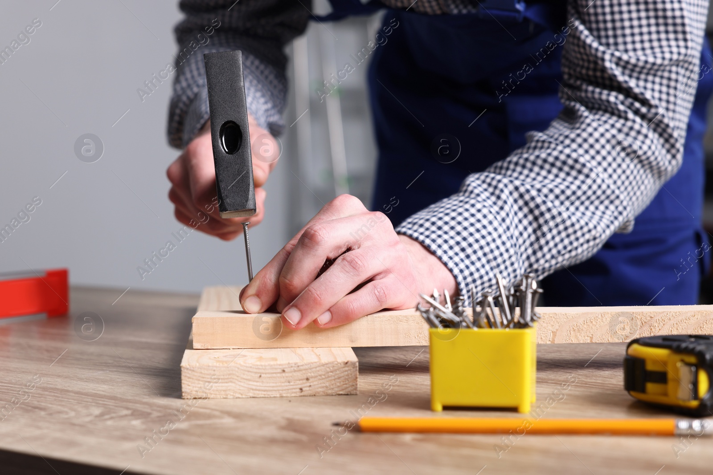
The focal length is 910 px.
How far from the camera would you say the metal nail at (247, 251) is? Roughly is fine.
about 54 centimeters
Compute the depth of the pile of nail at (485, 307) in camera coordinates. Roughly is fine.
about 40 centimeters
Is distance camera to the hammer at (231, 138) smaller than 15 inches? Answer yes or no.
no
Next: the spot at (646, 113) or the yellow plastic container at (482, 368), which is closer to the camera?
the yellow plastic container at (482, 368)
